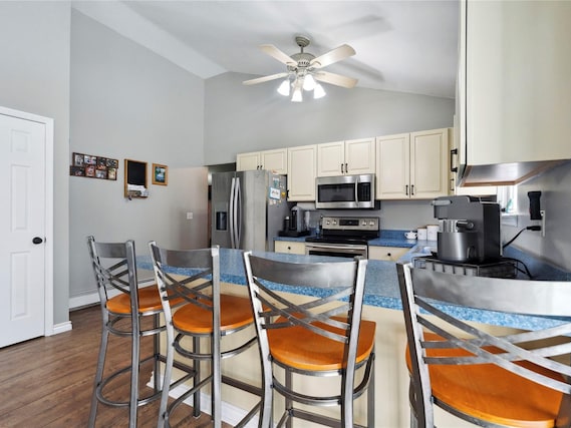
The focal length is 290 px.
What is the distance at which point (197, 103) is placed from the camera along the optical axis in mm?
5310

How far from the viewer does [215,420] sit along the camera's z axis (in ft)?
4.06

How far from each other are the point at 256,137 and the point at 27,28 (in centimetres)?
293

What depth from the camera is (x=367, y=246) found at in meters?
3.34

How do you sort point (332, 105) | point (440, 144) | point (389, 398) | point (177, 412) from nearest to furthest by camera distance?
point (389, 398) → point (177, 412) → point (440, 144) → point (332, 105)

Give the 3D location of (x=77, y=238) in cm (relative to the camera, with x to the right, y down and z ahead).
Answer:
(-262, 30, 361)

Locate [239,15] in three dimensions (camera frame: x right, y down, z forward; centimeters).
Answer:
(-47, -200, 292)

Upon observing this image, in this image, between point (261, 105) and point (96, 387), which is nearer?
point (96, 387)

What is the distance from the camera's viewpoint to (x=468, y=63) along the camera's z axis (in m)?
1.10

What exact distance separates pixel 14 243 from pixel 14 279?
329 mm

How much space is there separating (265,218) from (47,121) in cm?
250

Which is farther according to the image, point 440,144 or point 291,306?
point 440,144

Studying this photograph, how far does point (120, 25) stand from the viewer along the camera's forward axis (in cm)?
388

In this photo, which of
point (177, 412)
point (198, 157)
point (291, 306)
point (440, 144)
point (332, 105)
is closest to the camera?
point (291, 306)

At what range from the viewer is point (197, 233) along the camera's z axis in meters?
5.31

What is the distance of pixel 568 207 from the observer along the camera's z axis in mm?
1155

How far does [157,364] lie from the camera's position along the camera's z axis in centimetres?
186

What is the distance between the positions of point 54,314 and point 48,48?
2.68m

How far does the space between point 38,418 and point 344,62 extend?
12.8 feet

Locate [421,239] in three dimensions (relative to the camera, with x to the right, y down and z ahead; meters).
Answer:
(1.63, 0.30, 3.50)

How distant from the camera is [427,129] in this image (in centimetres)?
356

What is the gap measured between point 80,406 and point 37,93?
2.83 m

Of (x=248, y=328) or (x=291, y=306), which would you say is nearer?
(x=291, y=306)
